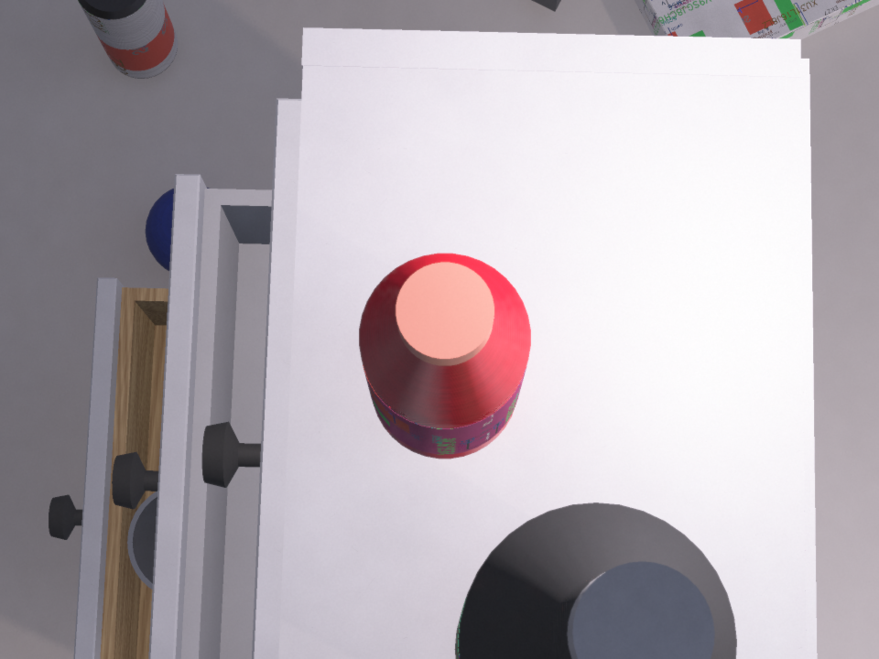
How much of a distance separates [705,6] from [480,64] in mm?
652

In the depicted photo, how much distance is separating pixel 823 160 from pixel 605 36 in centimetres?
66.4

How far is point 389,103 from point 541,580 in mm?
301

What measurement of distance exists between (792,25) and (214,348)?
2.093 ft

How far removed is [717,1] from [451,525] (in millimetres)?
747

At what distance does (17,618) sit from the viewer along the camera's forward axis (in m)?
1.29

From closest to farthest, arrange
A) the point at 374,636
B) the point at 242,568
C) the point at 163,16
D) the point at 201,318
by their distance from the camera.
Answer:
1. the point at 374,636
2. the point at 201,318
3. the point at 242,568
4. the point at 163,16

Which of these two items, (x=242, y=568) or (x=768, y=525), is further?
(x=242, y=568)

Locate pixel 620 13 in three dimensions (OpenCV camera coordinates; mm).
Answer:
(136, -238, 1372)

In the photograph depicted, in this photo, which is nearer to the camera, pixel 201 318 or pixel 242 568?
pixel 201 318

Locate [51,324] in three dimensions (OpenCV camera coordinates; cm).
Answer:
(-28.3, -0.4, 132.9)

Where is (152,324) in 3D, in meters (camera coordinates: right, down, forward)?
(-0.186, -0.003, 1.179)

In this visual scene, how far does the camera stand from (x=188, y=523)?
0.84 m

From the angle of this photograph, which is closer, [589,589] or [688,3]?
[589,589]

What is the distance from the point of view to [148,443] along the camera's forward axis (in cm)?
117.4

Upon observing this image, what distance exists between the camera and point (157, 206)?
1.29 metres

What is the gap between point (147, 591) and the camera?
45.52 inches

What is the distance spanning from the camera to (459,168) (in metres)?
0.71

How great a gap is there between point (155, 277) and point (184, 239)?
0.49m

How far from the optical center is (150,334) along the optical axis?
1.17 metres

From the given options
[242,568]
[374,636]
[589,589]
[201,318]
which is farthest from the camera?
[242,568]

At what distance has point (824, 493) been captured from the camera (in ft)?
4.28

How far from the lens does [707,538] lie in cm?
68.8
